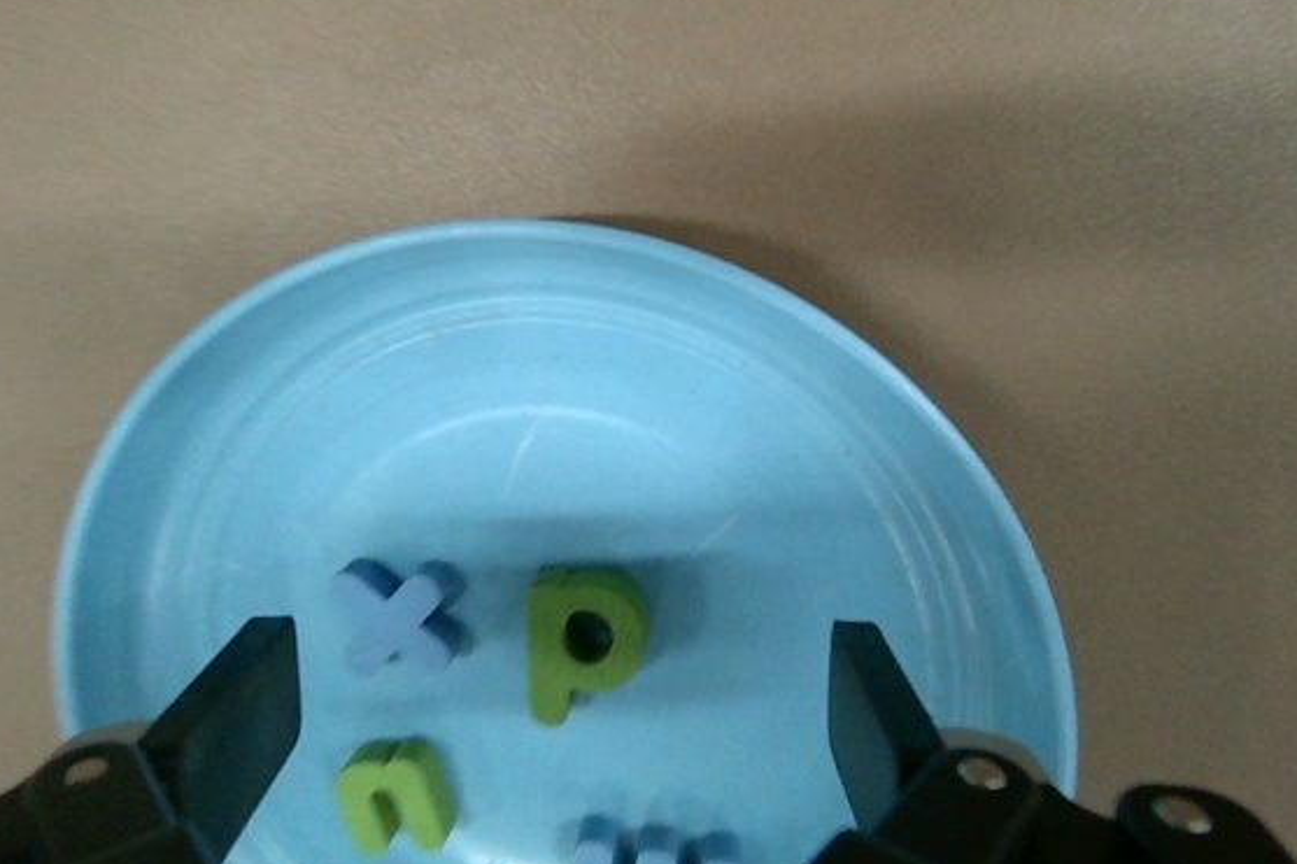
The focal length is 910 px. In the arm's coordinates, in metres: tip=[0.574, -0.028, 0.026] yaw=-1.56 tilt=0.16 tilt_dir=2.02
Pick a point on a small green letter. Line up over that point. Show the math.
Small green letter: pixel (590, 611)
Spot straight below the gripper: (580, 626)
Gap right in the picture ≈ 0.001 m
Gap up in the picture ≈ 0.001 m
Picture right, in the arm's axes = (cos(yaw), sin(yaw)) = (cos(-1.56), sin(-1.56)) = (0.011, -1.000)
Picture up, in the arm's axes = (-sin(yaw), cos(yaw)) = (1.000, 0.011)
Move = gap right × picture right + gap up × picture up = 0.001 × (0.011, -1.000) + 0.001 × (1.000, 0.011) = (0.001, -0.001) m
New position = tip + move = (0.574, -0.028) + (0.001, -0.001) = (0.575, -0.029) m
Distance to move = √(0.001² + (-0.001)²) = 0.001 m
Already lined up (within 0.02 m)? 0.001 < 0.02, so yes
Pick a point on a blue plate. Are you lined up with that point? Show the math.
Blue plate: pixel (497, 399)
Spot straight below the gripper: (580, 626)
Gap right in the picture ≈ -0.018 m
Gap up in the picture ≈ 0.045 m
Picture right, in the arm's axes = (cos(yaw), sin(yaw)) = (cos(-1.56), sin(-1.56)) = (0.011, -1.000)
Picture up, in the arm's axes = (-sin(yaw), cos(yaw)) = (1.000, 0.011)
Move = gap right × picture right + gap up × picture up = -0.018 × (0.011, -1.000) + 0.045 × (1.000, 0.011) = (0.045, 0.018) m
New position = tip + move = (0.574, -0.028) + (0.045, 0.018) = (0.619, -0.010) m
Distance to move = √(0.045² + 0.018²) = 0.048 m
Lined up (within 0.02 m)? 0.048 ≥ 0.02, so no
